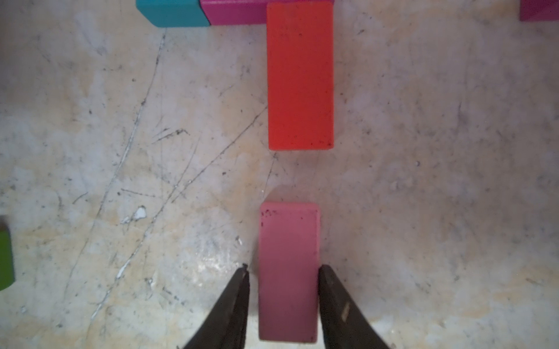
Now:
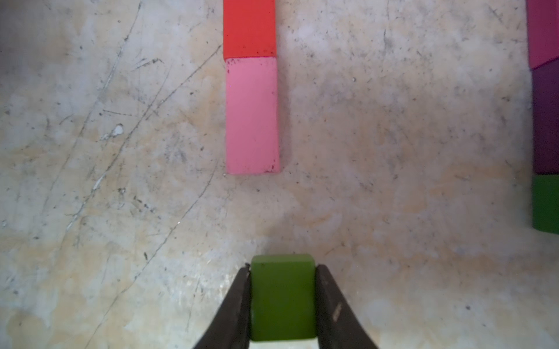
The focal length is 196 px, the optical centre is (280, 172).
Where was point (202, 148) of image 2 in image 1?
[237, 238]
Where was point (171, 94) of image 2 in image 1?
[200, 173]
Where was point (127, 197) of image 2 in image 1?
[155, 288]
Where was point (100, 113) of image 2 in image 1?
[119, 193]
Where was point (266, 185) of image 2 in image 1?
hidden
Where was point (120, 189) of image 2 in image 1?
[146, 279]
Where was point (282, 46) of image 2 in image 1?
[333, 120]
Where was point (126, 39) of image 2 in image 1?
[143, 103]
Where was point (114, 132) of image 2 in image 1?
[136, 215]
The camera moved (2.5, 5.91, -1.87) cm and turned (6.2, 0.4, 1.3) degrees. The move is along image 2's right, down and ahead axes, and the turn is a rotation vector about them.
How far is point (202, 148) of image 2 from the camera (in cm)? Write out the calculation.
Same point in image 1: (237, 238)
Lens distortion: small
With the camera's turn undone = (237, 238) rotated by (-6.2, -0.4, -1.3) degrees = (235, 264)
Shift in y = 264 - 148 = 116 px
Pixels from centre = 264 - 172 = 92 px
Depth = (focal length · move down - pixels from centre · move ahead) / shift = (196 · 5.91 - 92 · (-1.87)) / 116 = (1158.36 - (-172.04)) / 116 = 1330.4 / 116 = 11.5 cm
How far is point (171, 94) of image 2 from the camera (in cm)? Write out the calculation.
Same point in image 1: (200, 173)
Lens distortion: small
With the camera's turn undone = (200, 173) rotated by (-6.2, -0.4, -1.3) degrees = (198, 196)
Shift in y = 196 - 94 = 102 px
Pixels from centre = 196 - 172 = 24 px
Depth = (focal length · move down - pixels from centre · move ahead) / shift = (196 · 5.91 - 24 · (-1.87)) / 102 = (1158.36 - (-44.88)) / 102 = 1203.24 / 102 = 11.8 cm
